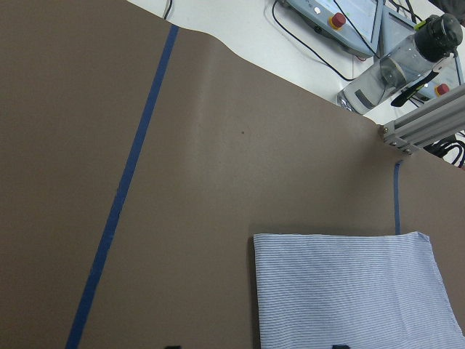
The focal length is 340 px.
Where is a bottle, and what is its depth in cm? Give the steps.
Pixel: (417, 54)
Edges: (390, 52), (412, 80)
Span in the image = sqrt((412 - 390)^2 + (80 - 52)^2) = 36 px
Physical span ≈ 6.4 cm
Depth = focal length * physical span / span in the image = 340 * 6.4 / 36 = 60.4 cm
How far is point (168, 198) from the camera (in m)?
0.364
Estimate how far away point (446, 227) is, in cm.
56.7
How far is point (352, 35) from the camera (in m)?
0.750
